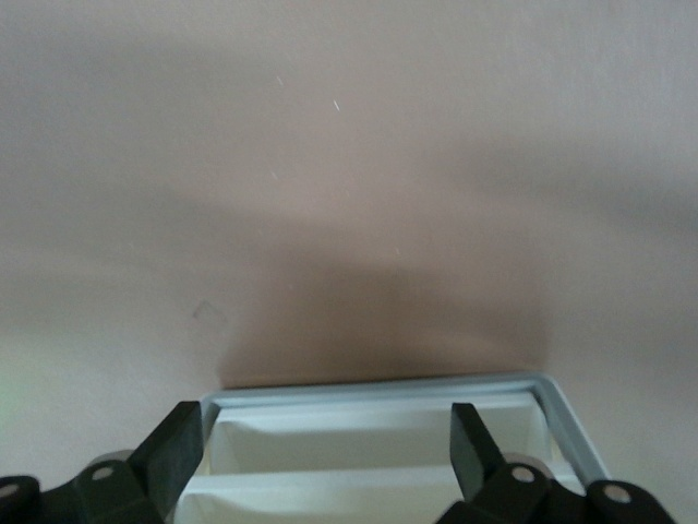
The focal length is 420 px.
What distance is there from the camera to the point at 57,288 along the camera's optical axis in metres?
0.32

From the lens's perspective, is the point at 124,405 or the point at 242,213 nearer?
the point at 242,213

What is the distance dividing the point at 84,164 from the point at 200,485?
0.23 meters

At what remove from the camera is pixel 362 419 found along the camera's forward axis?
0.33m

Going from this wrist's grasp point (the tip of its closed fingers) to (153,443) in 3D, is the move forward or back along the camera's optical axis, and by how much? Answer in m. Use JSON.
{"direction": "back", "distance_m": 0.045}

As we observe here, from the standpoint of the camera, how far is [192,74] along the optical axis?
0.806ft

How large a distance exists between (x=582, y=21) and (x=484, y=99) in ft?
0.20

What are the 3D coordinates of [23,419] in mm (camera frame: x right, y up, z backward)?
(-310, -144, -395)

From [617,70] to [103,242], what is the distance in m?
0.35

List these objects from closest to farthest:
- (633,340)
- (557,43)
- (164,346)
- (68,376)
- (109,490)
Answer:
(109,490) < (557,43) < (633,340) < (164,346) < (68,376)

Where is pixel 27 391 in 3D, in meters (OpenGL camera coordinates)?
(-0.292, -0.112, -0.377)

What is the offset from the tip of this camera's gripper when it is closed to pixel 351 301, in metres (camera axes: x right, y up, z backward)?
(0.010, 0.036, -0.148)

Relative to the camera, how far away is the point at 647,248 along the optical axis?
279mm

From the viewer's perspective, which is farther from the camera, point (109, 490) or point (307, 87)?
point (307, 87)

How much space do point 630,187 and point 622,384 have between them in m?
0.17

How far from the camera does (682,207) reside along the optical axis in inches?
10.43

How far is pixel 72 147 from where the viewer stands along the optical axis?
27.0 centimetres

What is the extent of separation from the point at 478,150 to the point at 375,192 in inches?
2.66

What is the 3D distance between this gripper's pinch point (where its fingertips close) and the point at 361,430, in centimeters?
18.5

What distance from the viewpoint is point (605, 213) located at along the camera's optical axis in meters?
0.27

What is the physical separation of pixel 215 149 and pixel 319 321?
5.62 inches

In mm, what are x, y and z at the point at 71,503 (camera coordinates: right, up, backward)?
(-66, -56, -98)

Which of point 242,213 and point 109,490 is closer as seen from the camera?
point 109,490

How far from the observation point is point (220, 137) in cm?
26.2

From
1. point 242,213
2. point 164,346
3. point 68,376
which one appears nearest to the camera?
point 242,213

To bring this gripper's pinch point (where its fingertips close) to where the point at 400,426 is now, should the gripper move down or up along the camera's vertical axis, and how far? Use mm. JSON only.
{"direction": "down", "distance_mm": 63}

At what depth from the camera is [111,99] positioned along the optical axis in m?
0.26
